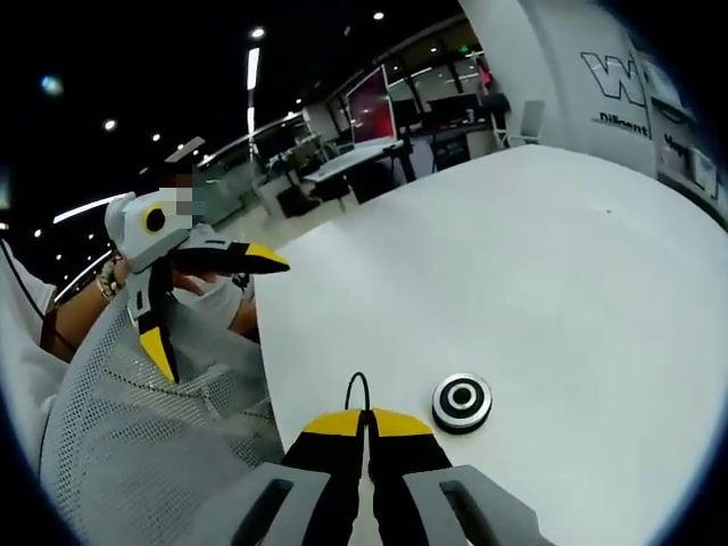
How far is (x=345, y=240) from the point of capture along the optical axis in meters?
0.440

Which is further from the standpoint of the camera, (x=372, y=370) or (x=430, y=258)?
(x=430, y=258)

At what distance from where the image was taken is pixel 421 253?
32.8 cm

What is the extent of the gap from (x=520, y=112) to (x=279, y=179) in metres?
3.357

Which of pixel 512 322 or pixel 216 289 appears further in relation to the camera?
pixel 216 289

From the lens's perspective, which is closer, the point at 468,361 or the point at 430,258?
the point at 468,361

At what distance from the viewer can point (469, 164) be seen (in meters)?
0.627

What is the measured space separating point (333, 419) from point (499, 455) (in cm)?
12.2

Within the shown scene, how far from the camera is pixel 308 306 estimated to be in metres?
0.316

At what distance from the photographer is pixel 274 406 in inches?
8.08

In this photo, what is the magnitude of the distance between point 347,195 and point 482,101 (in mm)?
2402

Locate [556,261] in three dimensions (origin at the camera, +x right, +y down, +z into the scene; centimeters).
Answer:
(23.3, -3.5, 22.6)

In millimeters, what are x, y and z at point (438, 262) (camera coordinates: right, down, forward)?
(92, -36, 300)

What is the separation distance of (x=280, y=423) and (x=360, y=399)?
80 millimetres

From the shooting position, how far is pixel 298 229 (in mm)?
2952

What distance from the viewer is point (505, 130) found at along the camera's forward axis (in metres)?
1.629

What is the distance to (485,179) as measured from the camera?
49.7cm
